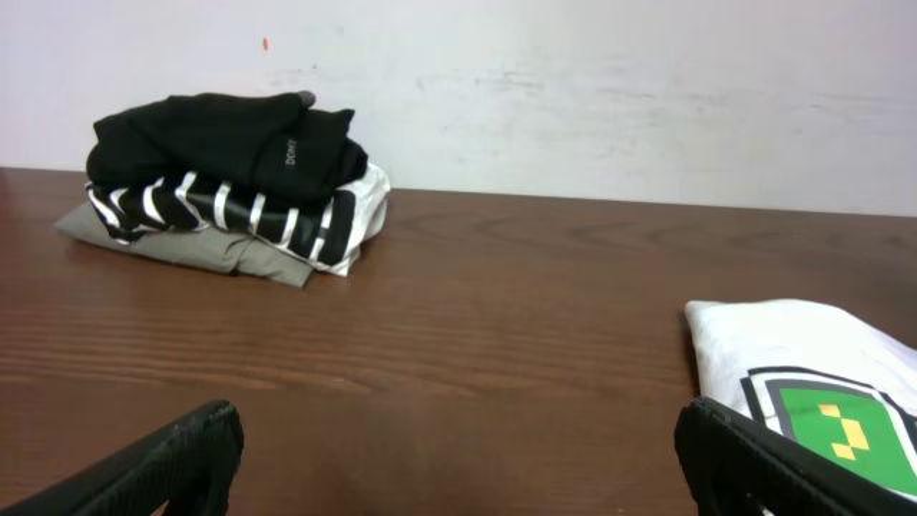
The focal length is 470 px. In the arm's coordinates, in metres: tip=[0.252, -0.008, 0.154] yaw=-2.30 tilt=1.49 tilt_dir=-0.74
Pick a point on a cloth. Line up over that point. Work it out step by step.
Cloth: pixel (211, 250)
Where the gripper would land: below the picture
Gap right in the picture ≈ -0.204 m
Gap up in the picture ≈ 0.281 m
Picture right, in the arm's axes = (cos(yaw), sin(yaw)) = (cos(-2.30), sin(-2.30)) = (-0.666, -0.746)
Picture up, in the arm's axes = (-sin(yaw), cos(yaw)) = (0.746, -0.666)
Move = gap right × picture right + gap up × picture up = -0.204 × (-0.666, -0.746) + 0.281 × (0.746, -0.666) = (0.345, -0.035) m
New position = tip + move = (0.252, -0.008) + (0.345, -0.035) = (0.597, -0.043) m
Distance to move = √(0.345² + (-0.035)²) = 0.347 m
Already lined up (within 0.02 m)? 0.347 ≥ 0.02, so no
